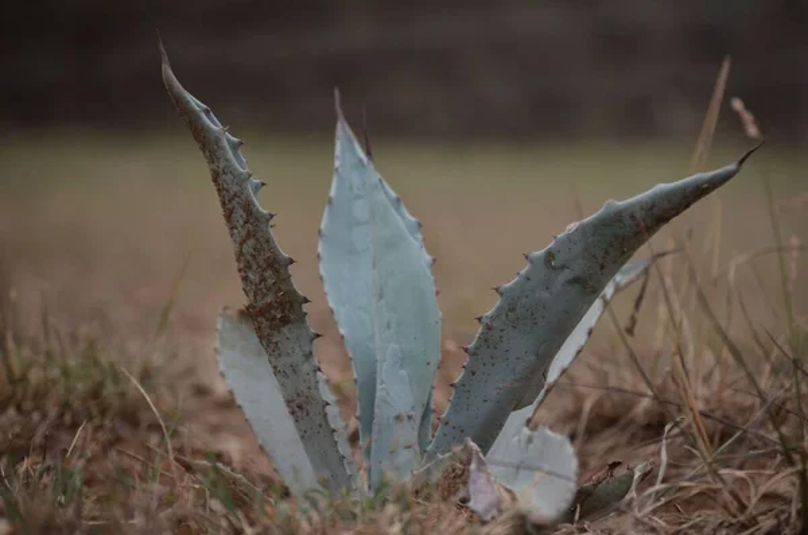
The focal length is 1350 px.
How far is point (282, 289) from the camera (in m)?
0.938
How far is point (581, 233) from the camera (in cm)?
89.2
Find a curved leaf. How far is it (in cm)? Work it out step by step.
Location: (267, 285)
Opposite edges: (162, 50), (340, 487)
Size in the image = √((340 − 162)² + (487 − 50)²) = 472 px
Physical size ≈ 33.0 cm
Distance = focal length × physical size / size in the image = 1350 × 33.0 / 472 = 94.4 cm
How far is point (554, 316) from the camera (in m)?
0.916
